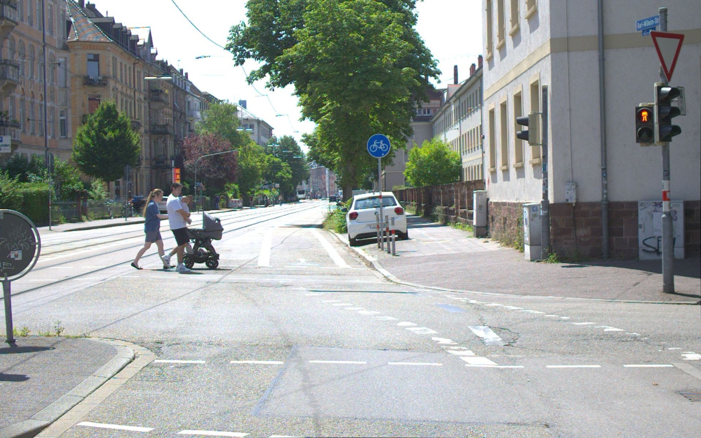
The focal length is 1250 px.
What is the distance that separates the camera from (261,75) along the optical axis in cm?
6536

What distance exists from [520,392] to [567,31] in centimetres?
1444

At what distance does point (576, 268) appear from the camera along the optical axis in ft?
72.7

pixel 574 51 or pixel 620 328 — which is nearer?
pixel 620 328

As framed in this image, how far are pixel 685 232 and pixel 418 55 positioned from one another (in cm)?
4106

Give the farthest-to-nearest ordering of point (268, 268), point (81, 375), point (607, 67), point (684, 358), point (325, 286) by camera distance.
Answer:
point (268, 268) > point (607, 67) > point (325, 286) > point (684, 358) > point (81, 375)

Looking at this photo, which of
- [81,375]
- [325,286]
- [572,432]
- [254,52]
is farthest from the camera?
[254,52]

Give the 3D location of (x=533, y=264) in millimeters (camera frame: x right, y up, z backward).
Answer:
(3477, -919, -23393)

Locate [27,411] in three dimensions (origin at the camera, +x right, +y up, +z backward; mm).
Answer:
(-2210, -1353, -8626)

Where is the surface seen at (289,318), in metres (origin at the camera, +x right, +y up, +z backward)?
(-0.70, -1.24, -14.95)

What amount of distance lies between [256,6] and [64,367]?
179 feet

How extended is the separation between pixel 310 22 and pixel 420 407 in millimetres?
52778

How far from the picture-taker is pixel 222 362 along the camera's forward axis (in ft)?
36.8

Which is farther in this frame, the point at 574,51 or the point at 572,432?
the point at 574,51

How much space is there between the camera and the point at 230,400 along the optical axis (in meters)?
9.31

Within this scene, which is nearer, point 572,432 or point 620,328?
point 572,432

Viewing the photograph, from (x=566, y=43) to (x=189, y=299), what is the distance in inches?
364

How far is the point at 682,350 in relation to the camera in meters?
12.2

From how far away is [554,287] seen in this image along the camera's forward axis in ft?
66.2

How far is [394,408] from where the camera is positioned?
9.05 m

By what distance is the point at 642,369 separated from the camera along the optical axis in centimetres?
1107

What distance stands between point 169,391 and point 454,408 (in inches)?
90.9

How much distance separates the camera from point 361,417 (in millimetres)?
8682
